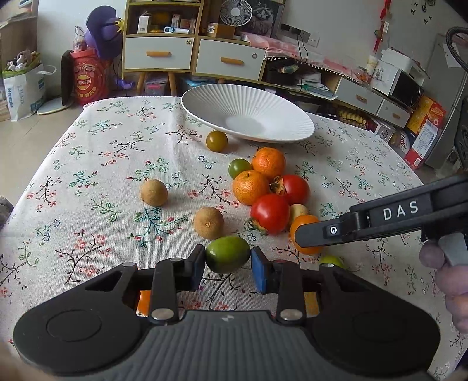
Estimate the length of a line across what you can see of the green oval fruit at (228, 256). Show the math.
Physical size: about 2.4 cm
Edges: (225, 236), (231, 272)
Apparent size = sqrt((231 - 225)^2 + (272 - 236)^2) = 36 px
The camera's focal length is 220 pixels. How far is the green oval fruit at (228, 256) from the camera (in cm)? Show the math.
Distance from the camera = focal length * physical size / apparent size = 220 * 2.4 / 36 = 14.7 cm
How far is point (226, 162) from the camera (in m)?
0.265
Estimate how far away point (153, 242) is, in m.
0.175
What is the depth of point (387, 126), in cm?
136.8
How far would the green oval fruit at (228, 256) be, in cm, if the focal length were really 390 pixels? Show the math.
Distance from the camera = focal length * physical size / apparent size = 390 * 2.4 / 36 = 26.0 cm
